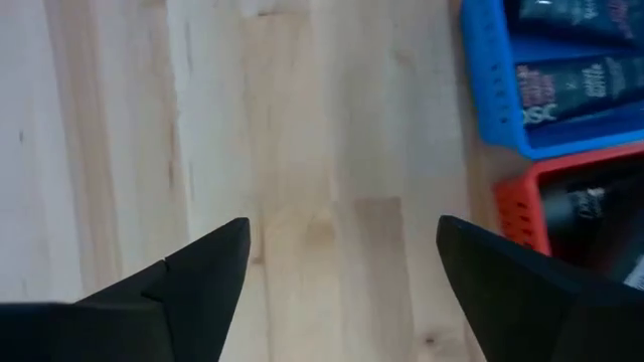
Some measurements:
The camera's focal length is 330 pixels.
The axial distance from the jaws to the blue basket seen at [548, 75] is 10 cm.
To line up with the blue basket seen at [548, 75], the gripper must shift right.
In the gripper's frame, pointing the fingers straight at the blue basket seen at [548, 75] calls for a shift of 12 cm right and 5 cm up.
